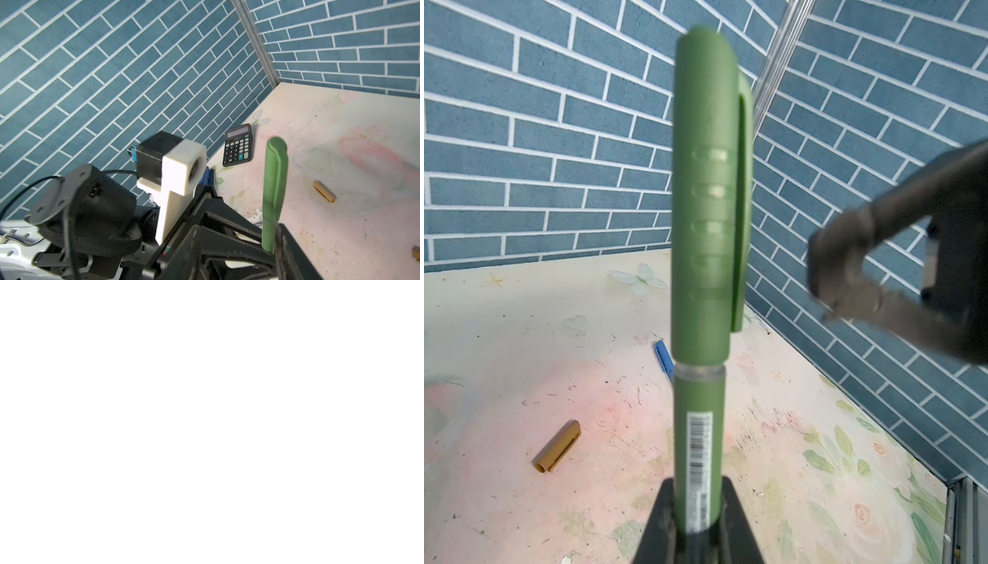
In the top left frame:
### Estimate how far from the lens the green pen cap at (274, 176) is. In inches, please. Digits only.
3.7

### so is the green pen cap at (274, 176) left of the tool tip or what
no

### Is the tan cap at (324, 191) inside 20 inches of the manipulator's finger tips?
yes

